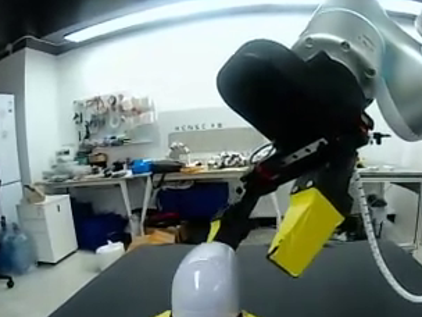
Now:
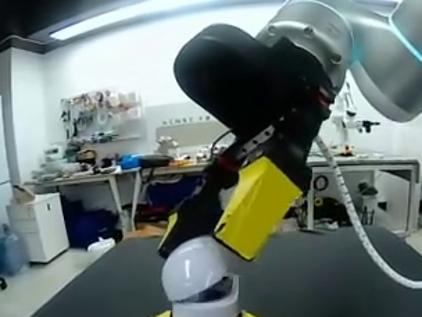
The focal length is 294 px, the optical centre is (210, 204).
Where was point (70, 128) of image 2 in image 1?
[82, 130]
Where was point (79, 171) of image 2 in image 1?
[90, 174]
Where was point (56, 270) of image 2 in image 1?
[64, 271]
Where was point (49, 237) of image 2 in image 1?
[58, 237]
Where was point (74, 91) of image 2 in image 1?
[87, 93]
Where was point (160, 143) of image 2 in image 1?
[172, 149]
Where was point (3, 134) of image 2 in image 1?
[15, 133]
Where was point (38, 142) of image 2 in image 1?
[49, 143]
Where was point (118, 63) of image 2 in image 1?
[132, 67]
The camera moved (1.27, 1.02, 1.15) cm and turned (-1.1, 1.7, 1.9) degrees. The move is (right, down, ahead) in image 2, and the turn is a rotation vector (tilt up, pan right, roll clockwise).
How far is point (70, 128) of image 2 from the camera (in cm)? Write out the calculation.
In image 1: (82, 130)
Lens distortion: too large to triangulate
Depth ≈ 332.9 cm
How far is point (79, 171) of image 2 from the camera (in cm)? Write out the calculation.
In image 1: (90, 174)
Lens distortion: too large to triangulate
Depth ≈ 301.1 cm
